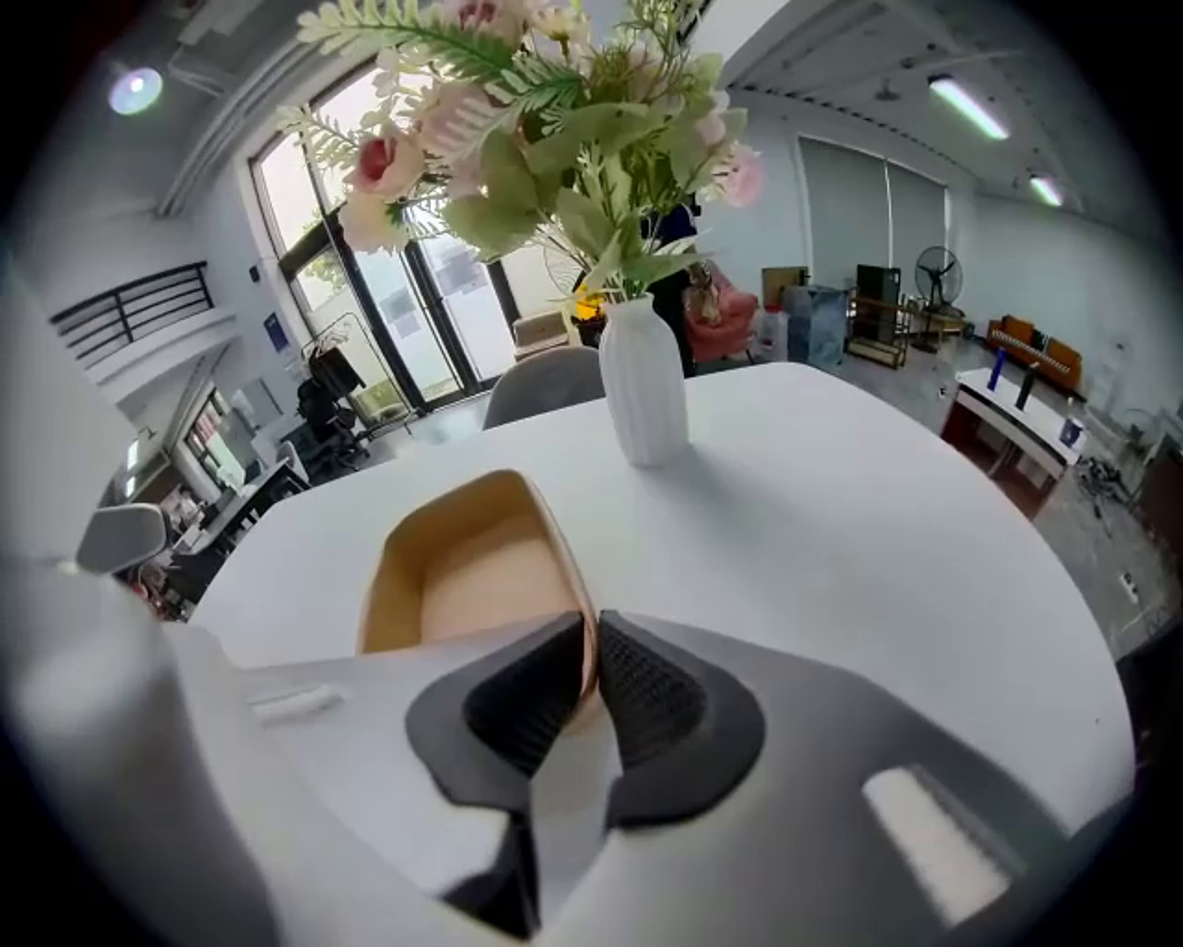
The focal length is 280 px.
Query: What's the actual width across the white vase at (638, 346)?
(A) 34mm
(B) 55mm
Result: (B)
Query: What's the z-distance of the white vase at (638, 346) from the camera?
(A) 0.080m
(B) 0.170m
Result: (B)
